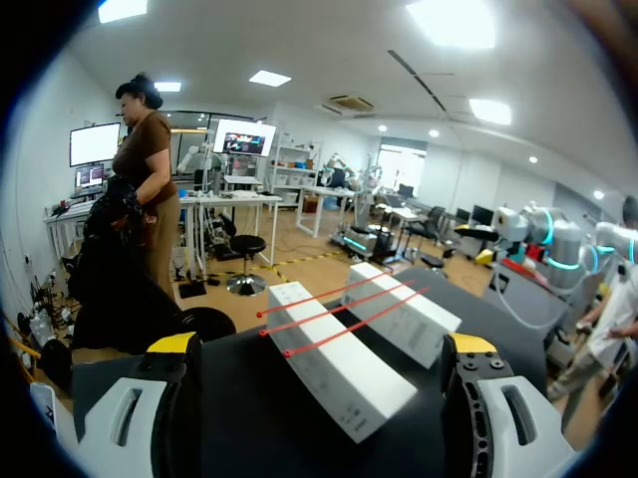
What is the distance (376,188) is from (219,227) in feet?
8.042

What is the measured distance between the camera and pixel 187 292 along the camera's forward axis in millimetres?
1489

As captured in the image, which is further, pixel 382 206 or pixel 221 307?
pixel 382 206

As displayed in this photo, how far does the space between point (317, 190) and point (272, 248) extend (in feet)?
4.713

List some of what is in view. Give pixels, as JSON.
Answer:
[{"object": "strips", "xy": [339, 308]}]

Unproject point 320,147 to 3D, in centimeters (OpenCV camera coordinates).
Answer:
(-8.1, -239.1, 474.9)

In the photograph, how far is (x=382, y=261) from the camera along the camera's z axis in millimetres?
2863

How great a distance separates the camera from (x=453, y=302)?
61.6 centimetres

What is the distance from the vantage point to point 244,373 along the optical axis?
284 millimetres

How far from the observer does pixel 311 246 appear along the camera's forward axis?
2.981 m

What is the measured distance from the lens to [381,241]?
2937mm

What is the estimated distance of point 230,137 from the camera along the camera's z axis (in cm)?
173.0

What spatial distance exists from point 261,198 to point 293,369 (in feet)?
5.475

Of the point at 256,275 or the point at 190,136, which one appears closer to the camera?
the point at 256,275

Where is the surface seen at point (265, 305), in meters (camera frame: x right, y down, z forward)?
(-0.472, 0.481, 1.627)

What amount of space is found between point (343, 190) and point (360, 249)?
1.364 meters

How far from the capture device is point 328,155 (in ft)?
16.707

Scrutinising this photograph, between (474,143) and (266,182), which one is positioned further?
(266,182)
